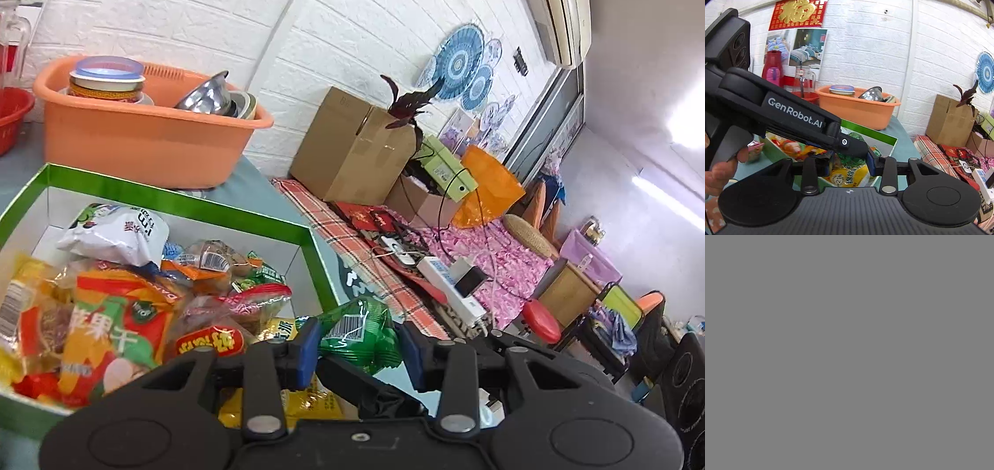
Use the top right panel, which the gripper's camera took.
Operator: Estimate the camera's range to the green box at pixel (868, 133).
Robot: I'd say 34.3 centimetres.
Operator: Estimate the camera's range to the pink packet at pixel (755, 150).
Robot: I'd say 22.8 centimetres.
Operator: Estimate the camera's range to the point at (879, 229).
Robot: I'd say 3.4 centimetres.
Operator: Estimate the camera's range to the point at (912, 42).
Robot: I'd say 55.9 centimetres.
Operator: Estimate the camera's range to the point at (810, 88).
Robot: I'd say 62.9 centimetres.
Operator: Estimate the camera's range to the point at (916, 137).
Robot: I'd say 65.9 centimetres.
